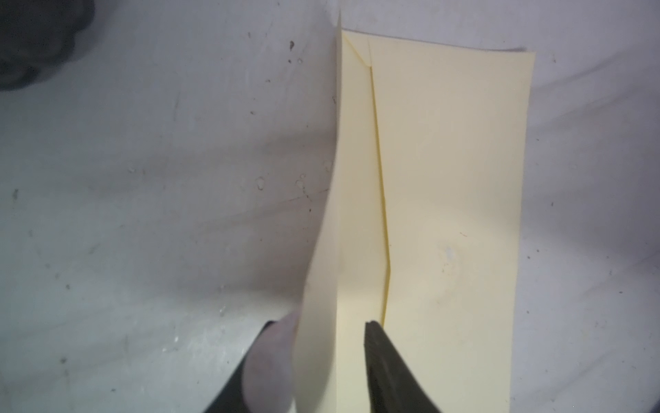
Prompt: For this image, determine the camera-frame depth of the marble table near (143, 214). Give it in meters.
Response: Roughly 0.104 meters

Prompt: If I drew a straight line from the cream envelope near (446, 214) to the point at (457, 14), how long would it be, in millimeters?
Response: Roughly 100 millimeters

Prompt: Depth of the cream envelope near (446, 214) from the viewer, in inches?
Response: Roughly 5.1 inches

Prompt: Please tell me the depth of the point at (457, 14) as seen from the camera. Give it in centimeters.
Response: Roughly 12.2 centimeters

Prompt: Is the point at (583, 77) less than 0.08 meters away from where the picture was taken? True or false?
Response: False

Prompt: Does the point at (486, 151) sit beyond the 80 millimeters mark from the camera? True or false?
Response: True

